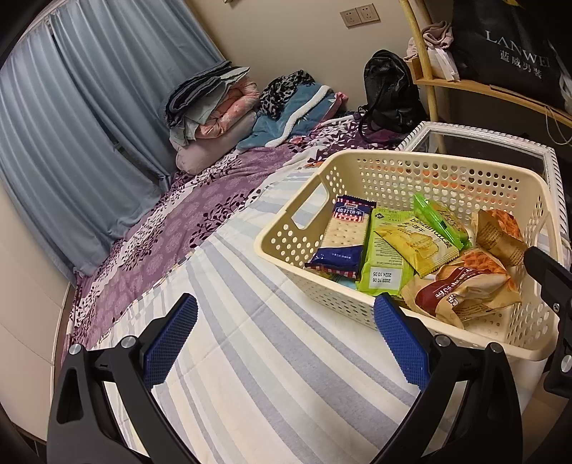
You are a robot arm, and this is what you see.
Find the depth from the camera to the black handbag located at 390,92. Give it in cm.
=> 53.7 centimeters
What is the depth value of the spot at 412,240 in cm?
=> 17.3 centimeters
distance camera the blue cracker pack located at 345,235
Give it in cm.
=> 23.0 centimeters
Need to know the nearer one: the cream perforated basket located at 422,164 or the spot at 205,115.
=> The cream perforated basket located at 422,164
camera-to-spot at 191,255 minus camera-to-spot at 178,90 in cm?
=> -22.8 centimeters
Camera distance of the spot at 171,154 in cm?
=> 131.2 centimeters
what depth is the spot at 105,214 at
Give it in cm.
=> 107.9 centimeters
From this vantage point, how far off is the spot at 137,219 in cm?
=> 118.9 centimeters
